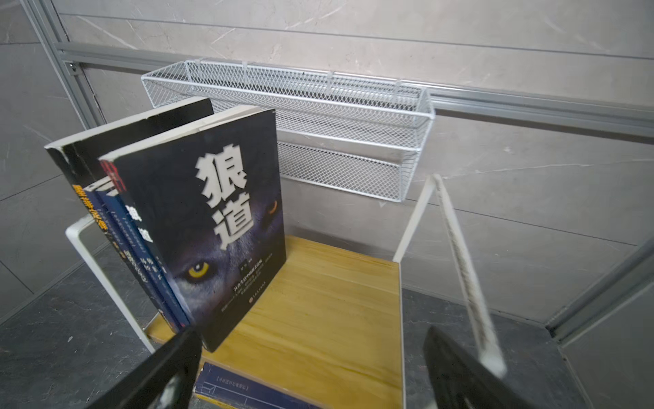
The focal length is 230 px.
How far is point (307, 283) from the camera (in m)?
0.329
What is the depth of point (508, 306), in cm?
54.1
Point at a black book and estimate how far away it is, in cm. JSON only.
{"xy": [196, 179], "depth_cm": 18.2}
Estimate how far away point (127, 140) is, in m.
0.183
